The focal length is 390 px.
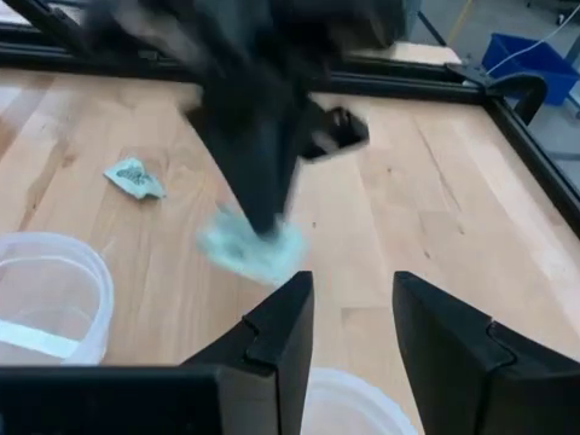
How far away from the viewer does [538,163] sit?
42.4 cm

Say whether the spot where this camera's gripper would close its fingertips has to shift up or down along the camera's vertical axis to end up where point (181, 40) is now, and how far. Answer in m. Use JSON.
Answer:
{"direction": "up", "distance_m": 0.100}

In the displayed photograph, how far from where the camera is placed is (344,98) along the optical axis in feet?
1.62

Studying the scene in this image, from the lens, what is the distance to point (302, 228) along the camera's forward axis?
33.5 centimetres

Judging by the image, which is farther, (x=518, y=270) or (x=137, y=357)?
(x=518, y=270)

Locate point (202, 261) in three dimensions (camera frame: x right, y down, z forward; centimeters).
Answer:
(-6.6, 3.4, 30.2)

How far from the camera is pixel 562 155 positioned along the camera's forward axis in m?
1.94

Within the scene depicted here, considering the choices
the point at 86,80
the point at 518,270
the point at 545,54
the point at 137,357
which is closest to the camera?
the point at 137,357

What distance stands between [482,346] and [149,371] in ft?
0.17

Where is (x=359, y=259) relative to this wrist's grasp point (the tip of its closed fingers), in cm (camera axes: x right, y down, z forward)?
(4.0, 1.5, 21.0)

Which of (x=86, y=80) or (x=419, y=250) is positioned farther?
(x=86, y=80)

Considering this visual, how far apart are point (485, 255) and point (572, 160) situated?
6.793 feet

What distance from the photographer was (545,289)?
0.32 meters

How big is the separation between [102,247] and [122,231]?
2.0cm

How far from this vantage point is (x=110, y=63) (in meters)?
0.46

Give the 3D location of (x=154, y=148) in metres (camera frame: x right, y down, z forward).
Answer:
(-0.131, -0.067, 0.387)

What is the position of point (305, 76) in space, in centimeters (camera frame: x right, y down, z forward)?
(0.8, -7.5, 20.9)

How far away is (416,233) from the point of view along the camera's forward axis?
34.6cm

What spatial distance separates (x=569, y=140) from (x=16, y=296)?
8.287 ft

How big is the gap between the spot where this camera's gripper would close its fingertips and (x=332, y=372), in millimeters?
115

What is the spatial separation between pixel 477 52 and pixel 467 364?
297.1 centimetres

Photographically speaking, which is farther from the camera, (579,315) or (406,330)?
(579,315)

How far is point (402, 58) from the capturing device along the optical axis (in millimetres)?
569

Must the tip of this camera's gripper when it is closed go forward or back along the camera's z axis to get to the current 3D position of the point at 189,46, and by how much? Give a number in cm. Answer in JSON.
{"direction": "forward", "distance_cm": 7.3}

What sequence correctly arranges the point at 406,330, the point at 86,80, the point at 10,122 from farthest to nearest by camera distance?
the point at 86,80 > the point at 10,122 > the point at 406,330

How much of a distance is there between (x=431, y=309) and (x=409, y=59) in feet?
1.87

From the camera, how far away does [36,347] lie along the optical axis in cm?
24.2
